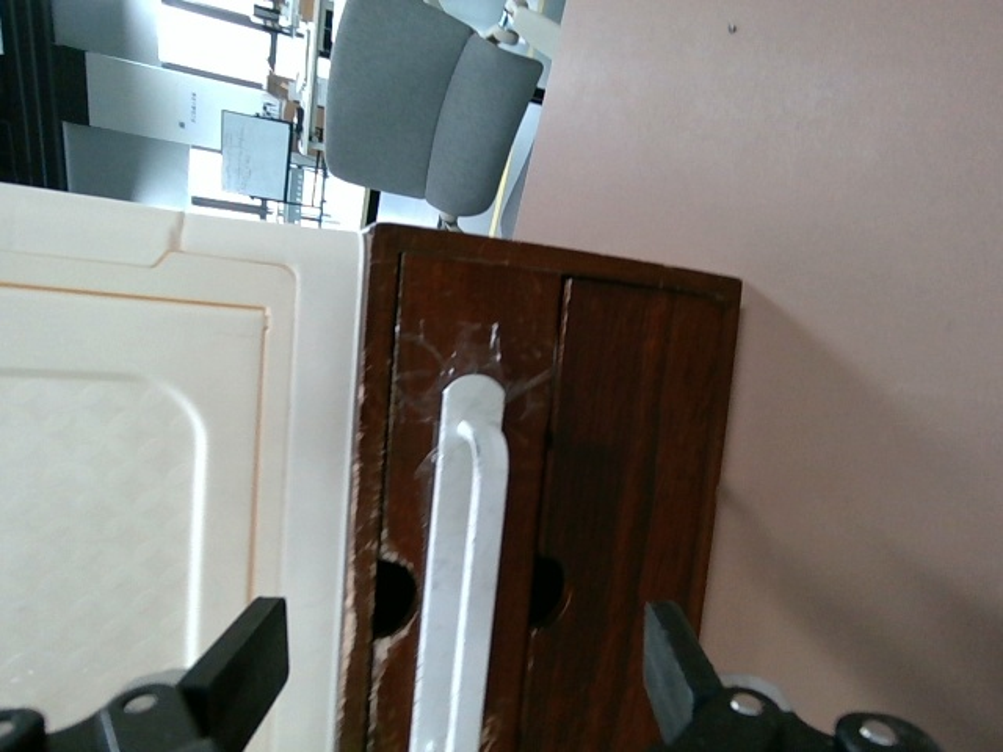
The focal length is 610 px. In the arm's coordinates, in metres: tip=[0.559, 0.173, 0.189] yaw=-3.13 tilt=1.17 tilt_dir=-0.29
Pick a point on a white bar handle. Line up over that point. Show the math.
White bar handle: pixel (466, 564)
Where the gripper would land: (933, 532)
Offset right in the image ≈ -0.100 m
Offset up in the image ≈ -0.014 m
Image right, in the arm's axes = (cos(yaw), sin(yaw)) = (cos(-3.13), sin(-3.13)) = (-1.000, -0.012)
Image up, in the arm's axes = (-sin(yaw), cos(yaw)) = (0.012, -1.000)
Move = offset right × image right + offset up × image up = -0.100 × (-1.000, -0.012) + (-0.014) × (0.012, -1.000) = (0.100, 0.015) m
Goal = tip + move = (0.559, 0.173) + (0.100, 0.015) = (0.659, 0.188) m
Length of the move = √(0.100² + 0.015²) = 0.101 m
Lined up before moving (within 0.02 m)? 0.101 ≥ 0.02, so no
